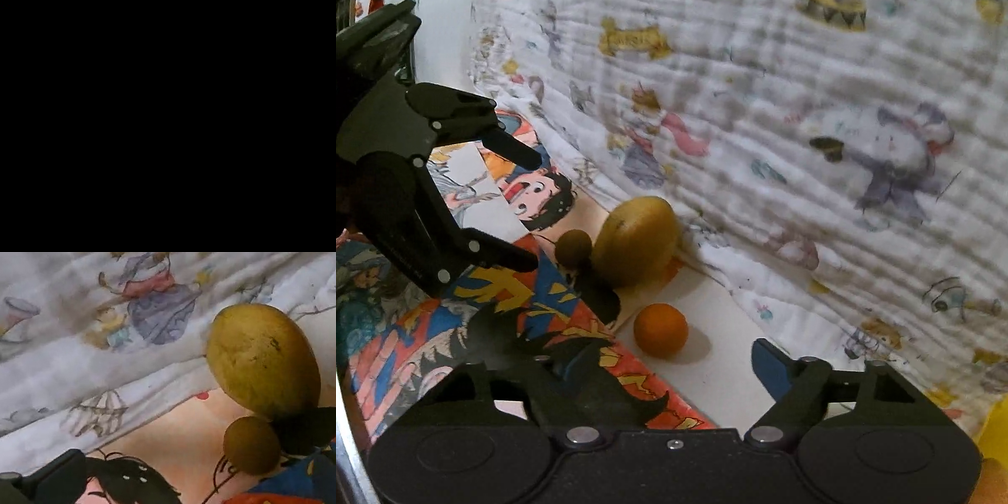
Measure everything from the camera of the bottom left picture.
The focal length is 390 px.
Compared to 4 centimetres, is the small brown kiwi at <251, 444> wider? True or false? False
camera to the yellow-green mango at <264, 358> distance pls
I need it in centimeters. Approx. 18.8 centimetres
Give me the depth of the small brown kiwi at <251, 444>. I need it in centimeters. Approx. 18.1 centimetres
